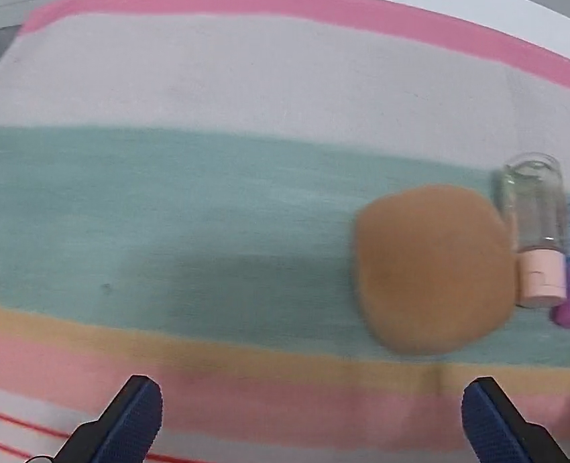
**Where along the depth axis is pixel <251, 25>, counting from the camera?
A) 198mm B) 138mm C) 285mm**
A)

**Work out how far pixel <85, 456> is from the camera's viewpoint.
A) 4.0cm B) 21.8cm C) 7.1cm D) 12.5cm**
C)

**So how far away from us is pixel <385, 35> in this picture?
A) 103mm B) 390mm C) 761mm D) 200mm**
D)

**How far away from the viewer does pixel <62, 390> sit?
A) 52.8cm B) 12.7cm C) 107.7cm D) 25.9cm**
B)

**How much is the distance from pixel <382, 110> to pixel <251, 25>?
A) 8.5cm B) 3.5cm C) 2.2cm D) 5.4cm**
A)

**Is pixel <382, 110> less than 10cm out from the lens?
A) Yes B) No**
B)

